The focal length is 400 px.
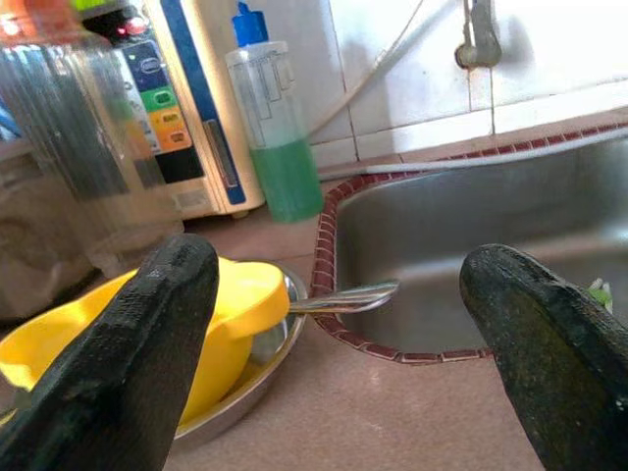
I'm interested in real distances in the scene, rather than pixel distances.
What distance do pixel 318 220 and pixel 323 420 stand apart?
0.245 m

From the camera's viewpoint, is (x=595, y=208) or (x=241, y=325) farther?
(x=595, y=208)

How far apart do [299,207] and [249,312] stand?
0.234 metres

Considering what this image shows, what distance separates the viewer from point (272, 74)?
0.356m

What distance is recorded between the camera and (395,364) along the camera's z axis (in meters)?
0.209

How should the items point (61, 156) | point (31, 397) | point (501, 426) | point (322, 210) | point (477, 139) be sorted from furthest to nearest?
1. point (477, 139)
2. point (322, 210)
3. point (61, 156)
4. point (501, 426)
5. point (31, 397)

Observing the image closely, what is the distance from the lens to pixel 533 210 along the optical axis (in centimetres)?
48.7

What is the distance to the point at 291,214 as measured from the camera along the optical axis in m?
0.408

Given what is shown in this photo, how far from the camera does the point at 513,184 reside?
475 mm

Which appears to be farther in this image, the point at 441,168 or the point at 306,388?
the point at 441,168

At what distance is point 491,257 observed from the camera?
3.69 inches

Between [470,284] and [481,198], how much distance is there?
1.380 feet

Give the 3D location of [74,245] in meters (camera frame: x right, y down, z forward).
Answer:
(-0.222, 0.009, 0.357)

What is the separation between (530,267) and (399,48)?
1.609 ft

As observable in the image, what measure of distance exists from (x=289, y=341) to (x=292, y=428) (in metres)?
0.040

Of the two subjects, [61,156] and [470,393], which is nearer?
[470,393]

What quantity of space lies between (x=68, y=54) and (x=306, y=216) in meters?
0.248

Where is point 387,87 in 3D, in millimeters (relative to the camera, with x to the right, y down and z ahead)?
(92, -197, 525)

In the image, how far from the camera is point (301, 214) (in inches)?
16.11

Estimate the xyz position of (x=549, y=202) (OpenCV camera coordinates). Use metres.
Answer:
(0.285, -0.040, 0.482)

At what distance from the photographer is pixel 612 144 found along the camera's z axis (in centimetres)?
44.6

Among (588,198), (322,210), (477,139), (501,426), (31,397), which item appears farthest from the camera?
(477,139)

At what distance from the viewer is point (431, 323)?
1.486 feet
